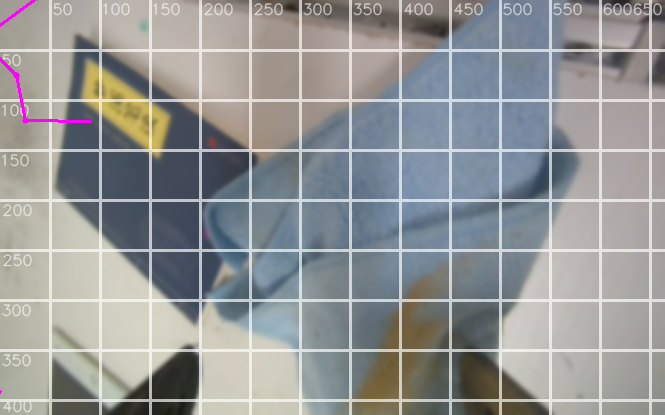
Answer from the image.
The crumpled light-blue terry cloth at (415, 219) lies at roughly 99 mm from the camera.
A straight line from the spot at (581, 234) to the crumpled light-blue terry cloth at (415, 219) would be 86 mm long.
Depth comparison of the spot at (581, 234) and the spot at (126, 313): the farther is the spot at (126, 313).
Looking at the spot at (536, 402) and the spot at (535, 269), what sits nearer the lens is the spot at (536, 402).
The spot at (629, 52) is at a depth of 120 mm.
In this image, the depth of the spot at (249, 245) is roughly 155 mm.
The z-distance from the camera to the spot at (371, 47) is 145 mm.
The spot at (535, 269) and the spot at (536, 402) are 78 mm apart.
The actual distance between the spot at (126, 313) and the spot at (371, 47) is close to 274 mm.
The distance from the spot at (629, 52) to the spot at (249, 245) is 197 mm.
